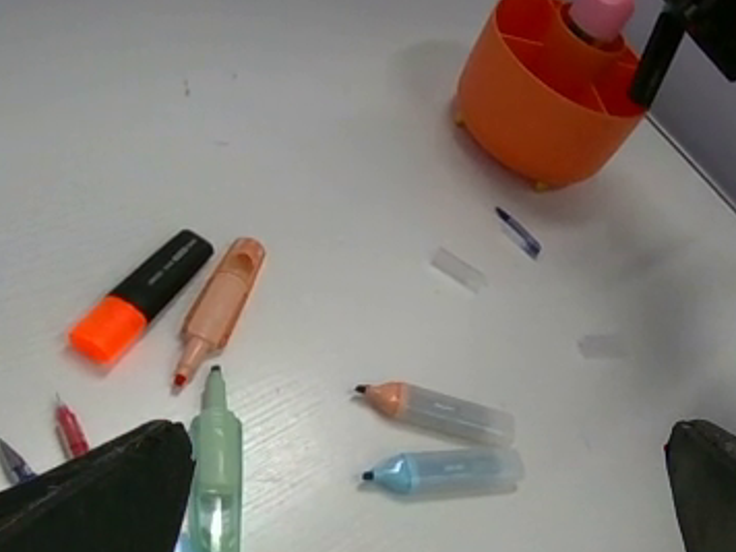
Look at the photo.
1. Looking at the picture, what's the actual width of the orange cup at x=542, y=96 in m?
0.136 metres
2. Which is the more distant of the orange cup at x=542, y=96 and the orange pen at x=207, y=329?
The orange cup
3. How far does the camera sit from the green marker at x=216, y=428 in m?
0.413 metres
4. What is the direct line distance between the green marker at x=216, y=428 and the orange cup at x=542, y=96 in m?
0.344 metres
